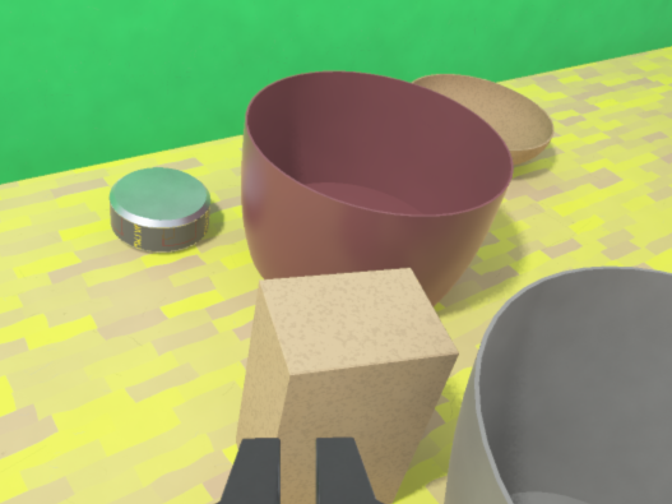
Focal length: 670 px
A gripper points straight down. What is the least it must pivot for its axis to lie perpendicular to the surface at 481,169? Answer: 88°
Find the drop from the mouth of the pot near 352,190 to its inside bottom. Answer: 11.4 cm
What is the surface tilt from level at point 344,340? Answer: 0°
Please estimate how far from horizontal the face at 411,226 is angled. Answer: 90°
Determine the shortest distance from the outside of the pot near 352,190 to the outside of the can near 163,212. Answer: 2.8 cm
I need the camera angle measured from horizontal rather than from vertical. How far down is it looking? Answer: 39°
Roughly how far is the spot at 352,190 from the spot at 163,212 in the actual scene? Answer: 20.2 cm
